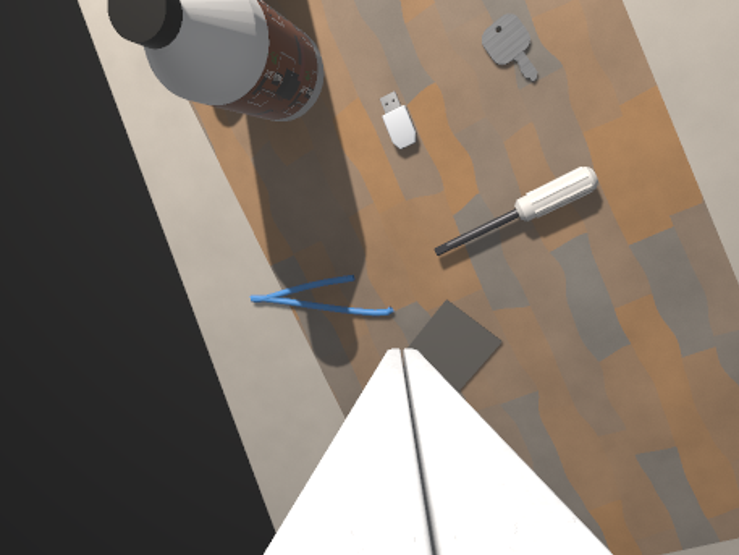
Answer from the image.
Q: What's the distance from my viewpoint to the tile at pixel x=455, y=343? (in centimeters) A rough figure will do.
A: 40
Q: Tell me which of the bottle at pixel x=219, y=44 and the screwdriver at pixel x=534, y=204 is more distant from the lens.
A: screwdriver
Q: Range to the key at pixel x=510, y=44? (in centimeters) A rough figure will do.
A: 35
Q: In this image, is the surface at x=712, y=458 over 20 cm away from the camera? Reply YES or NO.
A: YES
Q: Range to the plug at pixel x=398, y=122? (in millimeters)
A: 370
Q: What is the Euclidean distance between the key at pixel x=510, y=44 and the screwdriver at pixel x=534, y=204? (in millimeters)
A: 108
